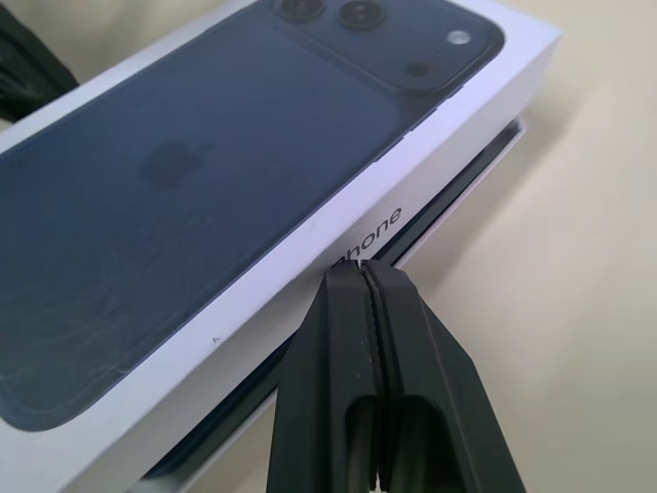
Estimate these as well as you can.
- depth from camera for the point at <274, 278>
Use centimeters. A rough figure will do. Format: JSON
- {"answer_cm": 9}
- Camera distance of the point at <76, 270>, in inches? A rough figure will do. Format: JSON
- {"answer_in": 4}
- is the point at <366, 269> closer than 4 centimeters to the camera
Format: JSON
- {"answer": false}
